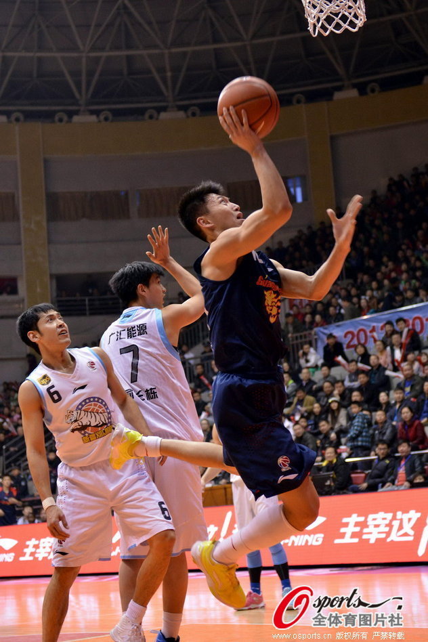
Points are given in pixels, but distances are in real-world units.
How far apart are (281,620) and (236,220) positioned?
113 inches

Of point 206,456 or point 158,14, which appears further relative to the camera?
point 158,14

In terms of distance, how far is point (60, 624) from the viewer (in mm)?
4109

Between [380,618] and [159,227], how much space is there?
3.04m

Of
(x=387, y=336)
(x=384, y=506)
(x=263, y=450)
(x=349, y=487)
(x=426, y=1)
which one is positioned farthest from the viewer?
(x=426, y=1)

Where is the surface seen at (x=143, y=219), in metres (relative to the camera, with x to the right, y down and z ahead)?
(-2.28, -3.29, 24.23)

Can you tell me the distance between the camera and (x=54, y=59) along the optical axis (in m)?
23.3

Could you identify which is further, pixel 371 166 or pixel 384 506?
pixel 371 166

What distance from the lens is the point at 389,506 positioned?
339 inches

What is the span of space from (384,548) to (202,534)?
14.9ft

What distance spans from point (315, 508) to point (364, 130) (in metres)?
20.8

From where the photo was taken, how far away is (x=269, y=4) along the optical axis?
2167cm

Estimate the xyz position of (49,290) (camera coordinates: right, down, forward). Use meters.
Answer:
(-5.10, -0.93, 23.23)

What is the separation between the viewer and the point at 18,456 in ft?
62.6

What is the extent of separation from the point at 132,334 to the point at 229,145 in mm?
19840

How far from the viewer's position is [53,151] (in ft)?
77.3

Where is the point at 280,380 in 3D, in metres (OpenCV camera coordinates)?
(0.34, 0.31, 3.92)

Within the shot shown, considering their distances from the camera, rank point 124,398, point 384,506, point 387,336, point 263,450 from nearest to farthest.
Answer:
point 263,450, point 124,398, point 384,506, point 387,336

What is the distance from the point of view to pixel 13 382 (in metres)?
22.7

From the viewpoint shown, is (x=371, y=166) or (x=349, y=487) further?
(x=371, y=166)

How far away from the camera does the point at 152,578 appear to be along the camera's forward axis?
13.2ft

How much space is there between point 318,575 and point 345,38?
60.7ft

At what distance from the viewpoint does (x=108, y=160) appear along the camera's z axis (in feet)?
79.0
